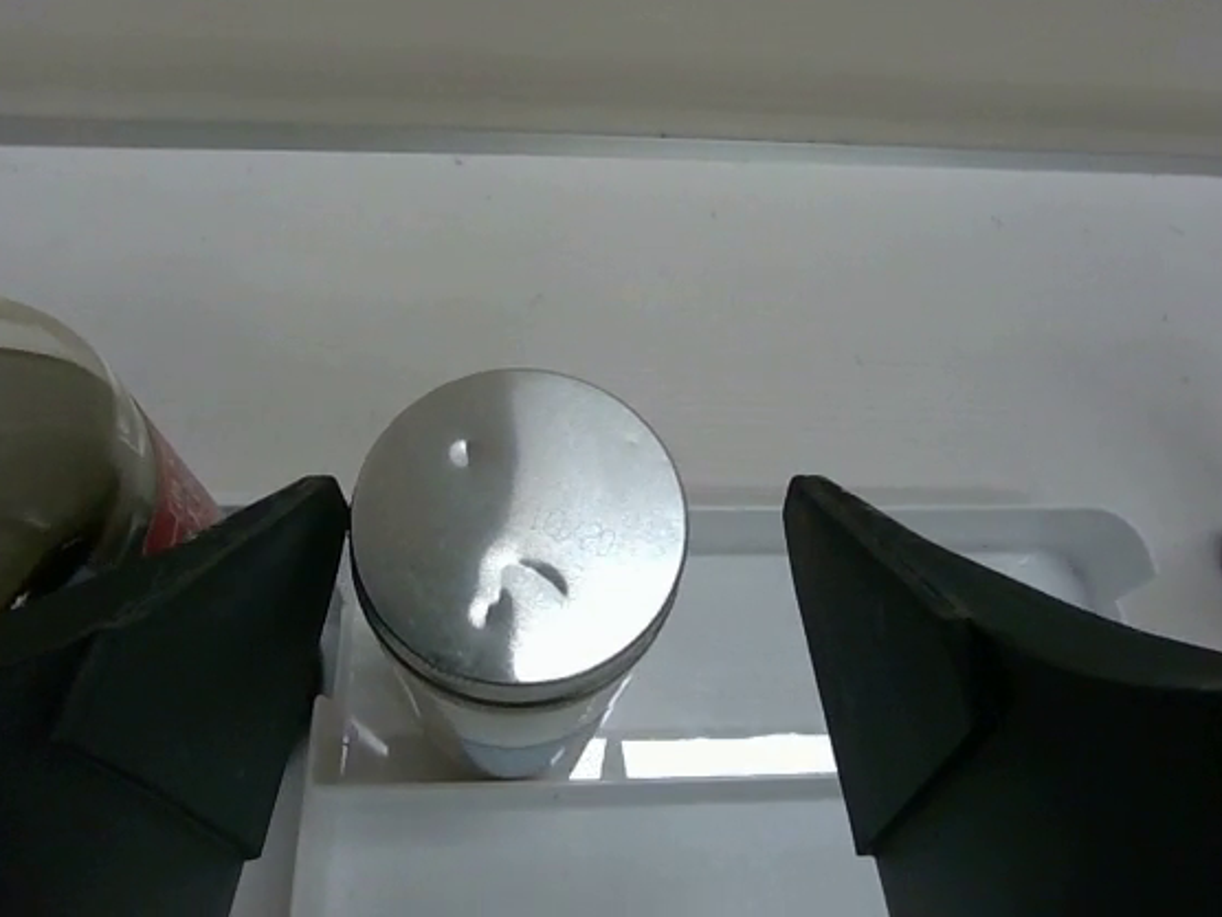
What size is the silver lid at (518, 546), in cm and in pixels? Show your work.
Real size ≈ 5.8 cm
Edge pixels: (518, 370), (518, 702)
Apparent size = 702 − 370 = 332 px
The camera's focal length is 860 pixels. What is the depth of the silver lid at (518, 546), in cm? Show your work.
Depth = focal length × real size ÷ apparent size = 860 × 5.8 ÷ 332 = 15.0 cm
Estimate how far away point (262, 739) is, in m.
0.12
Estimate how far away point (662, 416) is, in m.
0.33
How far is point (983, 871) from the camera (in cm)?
7.7
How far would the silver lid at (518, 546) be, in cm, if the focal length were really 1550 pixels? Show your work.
Depth = focal length × real size ÷ apparent size = 1550 × 5.8 ÷ 332 = 27.1 cm
